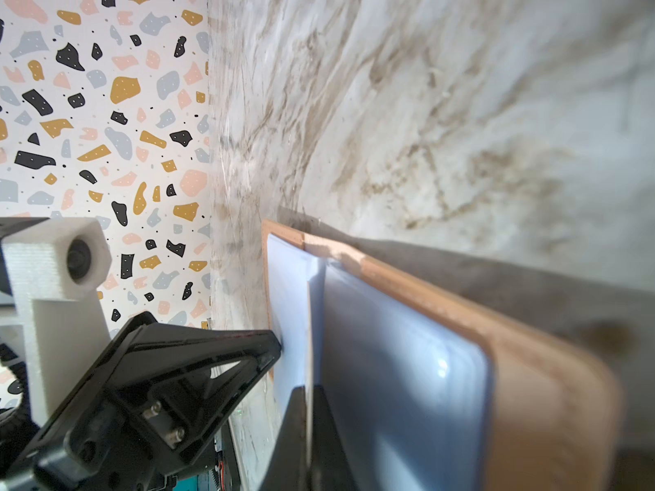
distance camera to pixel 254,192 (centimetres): 23
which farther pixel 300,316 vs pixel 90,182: pixel 90,182
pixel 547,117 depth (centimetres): 5
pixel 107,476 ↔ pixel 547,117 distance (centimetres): 20
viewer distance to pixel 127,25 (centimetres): 51
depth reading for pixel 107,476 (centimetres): 12
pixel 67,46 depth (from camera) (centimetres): 48
